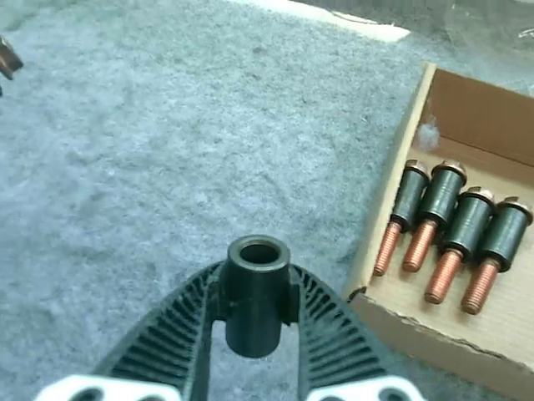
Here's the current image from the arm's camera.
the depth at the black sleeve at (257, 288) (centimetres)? Depth: 10.9 cm.
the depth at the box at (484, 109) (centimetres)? Depth: 23.1 cm.
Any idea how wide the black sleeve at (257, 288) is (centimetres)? 2.2 cm wide.
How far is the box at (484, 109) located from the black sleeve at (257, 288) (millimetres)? Approximately 197 mm.
